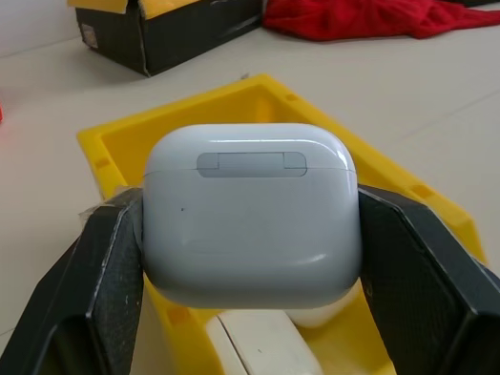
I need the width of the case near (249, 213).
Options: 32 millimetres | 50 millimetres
50 millimetres
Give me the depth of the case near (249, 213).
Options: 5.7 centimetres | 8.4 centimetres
8.4 centimetres
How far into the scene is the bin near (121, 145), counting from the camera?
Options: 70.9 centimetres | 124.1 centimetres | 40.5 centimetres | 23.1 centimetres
23.1 centimetres
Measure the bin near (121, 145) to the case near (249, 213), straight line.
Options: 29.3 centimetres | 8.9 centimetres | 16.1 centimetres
16.1 centimetres
